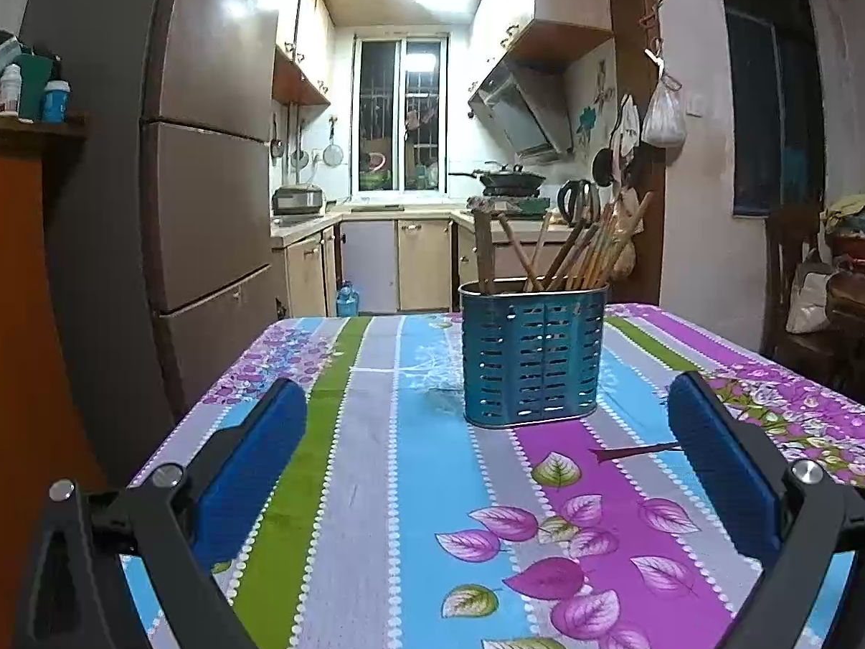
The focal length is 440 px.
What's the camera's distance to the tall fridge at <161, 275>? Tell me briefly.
About 63 cm.

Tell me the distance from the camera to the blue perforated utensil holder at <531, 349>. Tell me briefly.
Maybe 42 cm.

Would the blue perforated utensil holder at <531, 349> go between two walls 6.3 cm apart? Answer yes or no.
no

